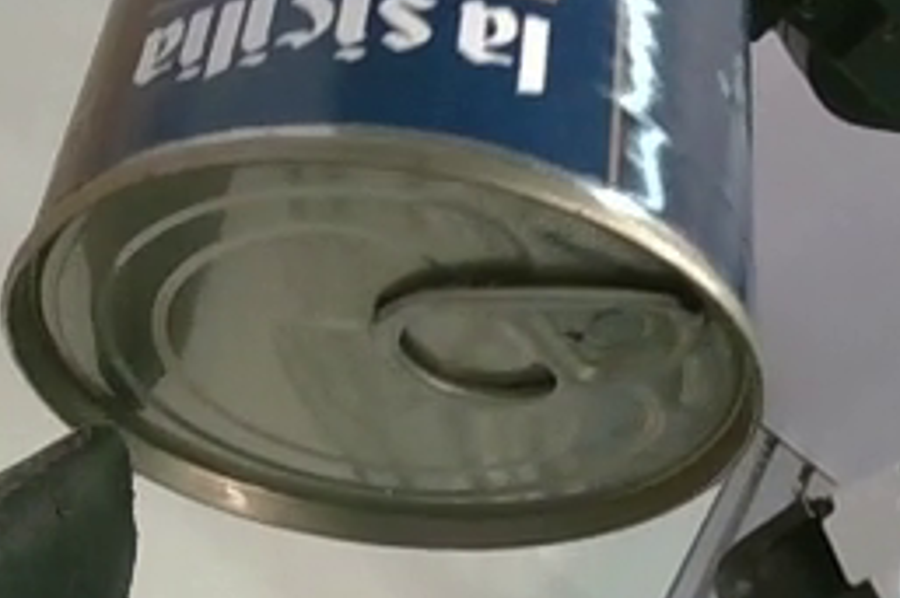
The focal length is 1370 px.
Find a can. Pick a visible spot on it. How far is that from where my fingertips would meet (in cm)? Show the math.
Where the fingertips would meet: at (529, 466), depth ~ 14.9 cm
Can: at (386, 250), depth ~ 12.0 cm
Forward = object depth - fingertip depth = 12.0 - 14.9 = -2.9 cm
Right of the fingertips ~ -1.2 cm
Down from the fingertips ~ -2.3 cm
Distance = sqrt(forward**2 + right**2 + down**2) = sqrt((-2.9)**2 + (-1.2)**2 + (-2.3)**2) = 3.9 cm
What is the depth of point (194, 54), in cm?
11.8
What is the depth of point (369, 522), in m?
0.151
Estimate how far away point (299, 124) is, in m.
0.110
